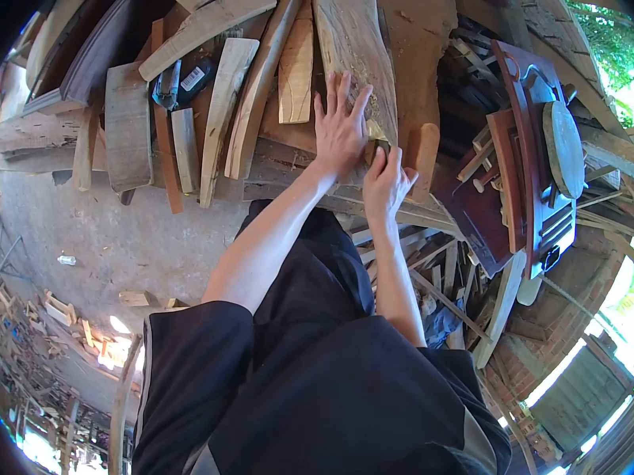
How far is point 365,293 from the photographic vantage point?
1.745ft

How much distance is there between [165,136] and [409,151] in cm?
54.1

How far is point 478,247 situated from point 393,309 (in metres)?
0.461

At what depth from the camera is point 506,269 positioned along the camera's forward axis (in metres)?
1.154

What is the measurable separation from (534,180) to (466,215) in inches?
9.57

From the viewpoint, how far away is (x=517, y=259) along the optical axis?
105.5 centimetres

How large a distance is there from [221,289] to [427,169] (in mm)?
470

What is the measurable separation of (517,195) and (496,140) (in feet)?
0.532

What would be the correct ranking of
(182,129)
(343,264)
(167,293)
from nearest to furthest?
1. (182,129)
2. (343,264)
3. (167,293)

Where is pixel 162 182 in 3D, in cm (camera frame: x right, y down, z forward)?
(-34.6, -12.3, 45.3)

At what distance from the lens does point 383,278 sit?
1.412 ft

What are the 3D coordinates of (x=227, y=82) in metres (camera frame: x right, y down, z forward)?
(-0.171, -0.291, 0.366)

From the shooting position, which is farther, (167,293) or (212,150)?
(167,293)

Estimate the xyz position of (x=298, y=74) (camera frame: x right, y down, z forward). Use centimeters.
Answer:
(-4.1, -31.5, 39.3)

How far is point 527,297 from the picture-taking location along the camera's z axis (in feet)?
5.299

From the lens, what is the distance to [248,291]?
1.012 ft

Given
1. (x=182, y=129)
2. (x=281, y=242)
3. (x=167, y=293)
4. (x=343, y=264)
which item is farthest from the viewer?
(x=167, y=293)

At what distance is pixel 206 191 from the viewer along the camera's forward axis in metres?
0.480

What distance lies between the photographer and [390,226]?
1.401ft

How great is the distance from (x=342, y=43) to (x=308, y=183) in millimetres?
290

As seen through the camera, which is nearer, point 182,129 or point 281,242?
point 281,242

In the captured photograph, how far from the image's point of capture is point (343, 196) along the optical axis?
717 mm

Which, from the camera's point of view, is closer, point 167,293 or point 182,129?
point 182,129
